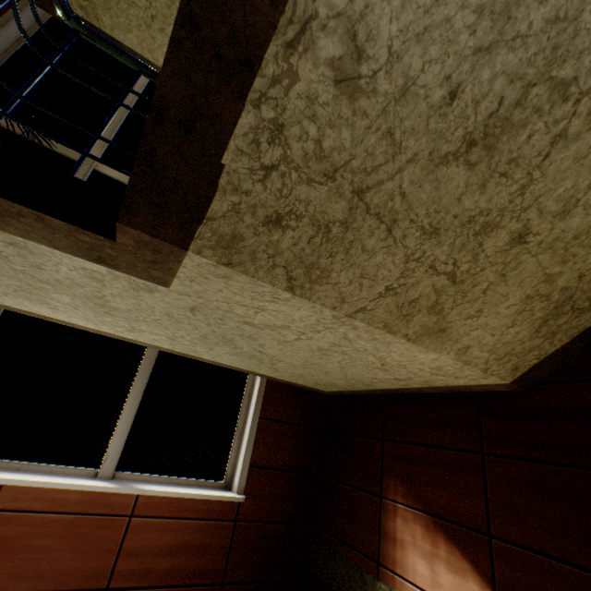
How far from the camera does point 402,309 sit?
149 centimetres

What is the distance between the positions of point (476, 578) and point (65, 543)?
3.10 m

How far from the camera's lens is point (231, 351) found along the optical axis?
2607 mm

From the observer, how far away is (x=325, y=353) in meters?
2.14

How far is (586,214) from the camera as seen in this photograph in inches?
50.9

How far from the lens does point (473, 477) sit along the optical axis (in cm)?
222

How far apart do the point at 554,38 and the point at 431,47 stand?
387 mm

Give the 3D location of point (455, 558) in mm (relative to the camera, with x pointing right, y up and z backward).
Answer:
(1159, -1900, -2137)

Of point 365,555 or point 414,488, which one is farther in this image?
point 365,555

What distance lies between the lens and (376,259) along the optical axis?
1.29 m

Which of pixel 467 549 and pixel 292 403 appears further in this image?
pixel 292 403

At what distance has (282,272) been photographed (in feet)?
4.13

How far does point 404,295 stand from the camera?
1430 millimetres

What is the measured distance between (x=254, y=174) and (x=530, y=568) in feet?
8.88

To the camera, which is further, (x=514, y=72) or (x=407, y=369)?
(x=407, y=369)

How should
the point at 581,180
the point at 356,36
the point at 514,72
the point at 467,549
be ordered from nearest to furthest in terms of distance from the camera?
1. the point at 356,36
2. the point at 514,72
3. the point at 581,180
4. the point at 467,549

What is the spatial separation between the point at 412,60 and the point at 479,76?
0.23m

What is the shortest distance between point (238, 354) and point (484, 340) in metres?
1.88

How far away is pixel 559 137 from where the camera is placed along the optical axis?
3.52 ft

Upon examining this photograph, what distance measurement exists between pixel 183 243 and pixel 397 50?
0.92m

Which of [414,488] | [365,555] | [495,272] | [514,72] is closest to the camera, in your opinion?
[514,72]

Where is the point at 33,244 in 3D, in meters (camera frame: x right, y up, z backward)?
(-1.16, 0.23, -1.31)

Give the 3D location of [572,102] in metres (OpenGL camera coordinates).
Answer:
(0.95, 0.66, -1.01)
